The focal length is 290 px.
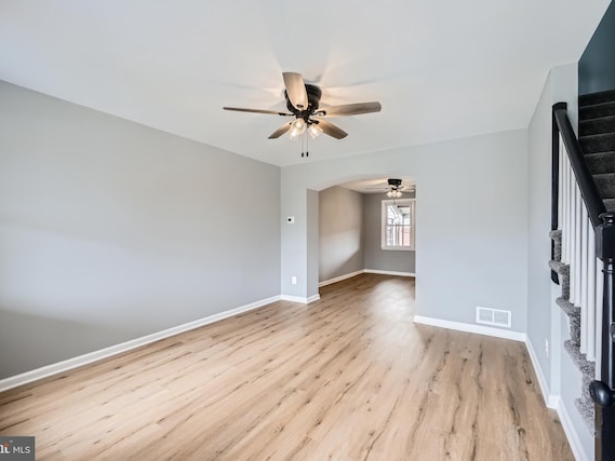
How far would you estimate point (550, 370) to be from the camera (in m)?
2.14

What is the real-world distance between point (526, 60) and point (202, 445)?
3.39 meters

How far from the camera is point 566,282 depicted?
171cm

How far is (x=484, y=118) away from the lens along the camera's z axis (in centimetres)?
313

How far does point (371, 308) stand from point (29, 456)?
420cm

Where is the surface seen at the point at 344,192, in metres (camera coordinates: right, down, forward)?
(0.97, -1.01, 7.64)

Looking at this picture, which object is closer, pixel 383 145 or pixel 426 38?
pixel 426 38

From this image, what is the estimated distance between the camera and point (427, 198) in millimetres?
3975

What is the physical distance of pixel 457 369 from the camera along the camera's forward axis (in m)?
2.71

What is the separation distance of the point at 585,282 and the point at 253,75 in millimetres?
2452

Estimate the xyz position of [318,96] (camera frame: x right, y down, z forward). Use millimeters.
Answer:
(91, -1147, 2452)

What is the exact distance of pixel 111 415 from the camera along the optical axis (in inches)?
80.2

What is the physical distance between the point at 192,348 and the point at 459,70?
12.0 feet

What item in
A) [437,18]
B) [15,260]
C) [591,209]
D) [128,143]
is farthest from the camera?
[128,143]

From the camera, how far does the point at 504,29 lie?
1.75m

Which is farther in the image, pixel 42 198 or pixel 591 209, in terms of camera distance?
pixel 42 198

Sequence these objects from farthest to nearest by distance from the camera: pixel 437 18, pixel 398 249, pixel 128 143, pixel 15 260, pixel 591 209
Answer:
pixel 398 249 > pixel 128 143 > pixel 15 260 > pixel 437 18 > pixel 591 209

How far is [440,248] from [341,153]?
2.04m

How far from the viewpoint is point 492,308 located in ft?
11.6

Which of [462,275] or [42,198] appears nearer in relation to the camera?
[42,198]

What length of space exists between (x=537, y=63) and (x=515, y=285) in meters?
2.42

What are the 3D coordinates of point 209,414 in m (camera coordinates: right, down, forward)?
(-0.71, 1.32, 2.06)

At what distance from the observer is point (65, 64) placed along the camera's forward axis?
6.91 ft
